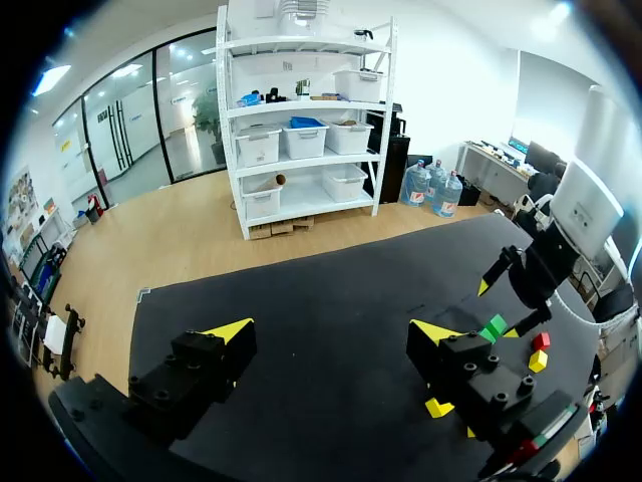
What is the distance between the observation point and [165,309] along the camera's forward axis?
303mm

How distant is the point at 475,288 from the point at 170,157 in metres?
3.47

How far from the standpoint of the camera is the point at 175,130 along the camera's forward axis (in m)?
1.98

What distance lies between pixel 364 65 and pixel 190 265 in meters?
2.18

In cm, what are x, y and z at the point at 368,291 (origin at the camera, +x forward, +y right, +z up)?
(37.2, 6.9, -8.3)

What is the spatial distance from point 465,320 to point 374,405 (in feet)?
0.75

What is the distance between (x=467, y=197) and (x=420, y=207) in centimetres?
70.1

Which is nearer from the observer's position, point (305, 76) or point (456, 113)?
point (305, 76)

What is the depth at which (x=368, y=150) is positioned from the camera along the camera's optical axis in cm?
156.2

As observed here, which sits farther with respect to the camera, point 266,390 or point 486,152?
point 486,152

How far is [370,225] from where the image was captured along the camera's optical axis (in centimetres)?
176.4

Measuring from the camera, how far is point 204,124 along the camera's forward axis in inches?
83.64

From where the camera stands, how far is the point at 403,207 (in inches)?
79.26

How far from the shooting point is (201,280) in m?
0.37

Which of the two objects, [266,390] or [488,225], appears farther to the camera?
[488,225]

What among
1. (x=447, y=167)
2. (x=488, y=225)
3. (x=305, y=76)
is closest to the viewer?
(x=488, y=225)

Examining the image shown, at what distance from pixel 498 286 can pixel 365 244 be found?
34.2cm

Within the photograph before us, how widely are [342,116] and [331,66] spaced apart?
1.614ft

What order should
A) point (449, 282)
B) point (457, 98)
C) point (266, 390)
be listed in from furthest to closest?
point (457, 98), point (449, 282), point (266, 390)

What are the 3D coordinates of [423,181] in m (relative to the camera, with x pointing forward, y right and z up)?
(1.848, 0.905, 0.624)

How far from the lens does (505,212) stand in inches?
85.59

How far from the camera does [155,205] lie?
200.9 centimetres

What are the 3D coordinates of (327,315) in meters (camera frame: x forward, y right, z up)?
(0.332, -0.005, -0.115)
